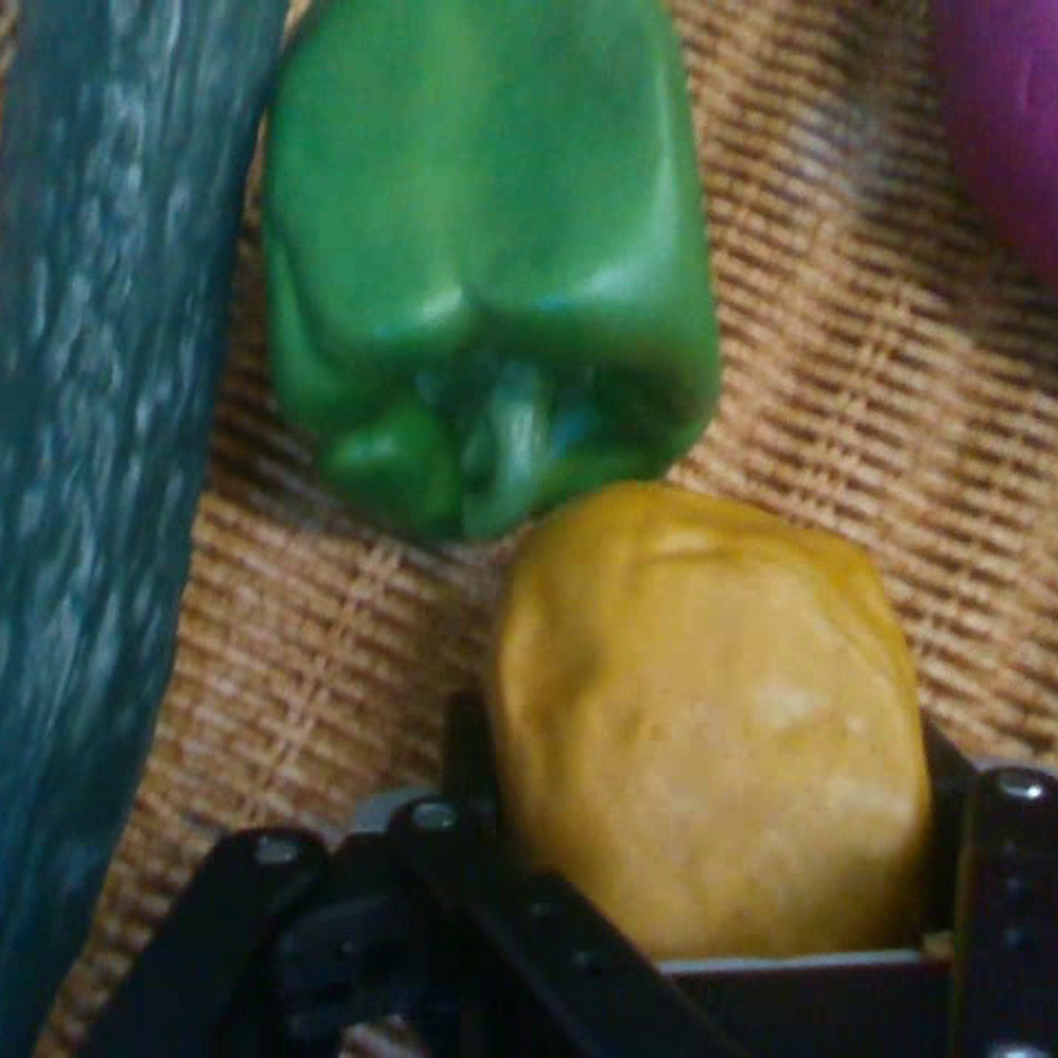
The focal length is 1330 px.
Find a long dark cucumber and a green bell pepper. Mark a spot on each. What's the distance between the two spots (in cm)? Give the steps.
Long dark cucumber: pixel (76, 552), depth ≈ 17.9 cm
Green bell pepper: pixel (481, 245), depth ≈ 17.6 cm
Offset across the image ≈ 6.8 cm
Depth offset = 17.9 − 17.6 = 0.3 cm
Total distance = √(offset across the image² + depth offset²) = √(6.8² + 0.3²) = 6.8 cm
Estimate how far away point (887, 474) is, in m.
0.224
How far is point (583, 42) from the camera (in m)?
0.184
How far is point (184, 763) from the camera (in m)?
0.218
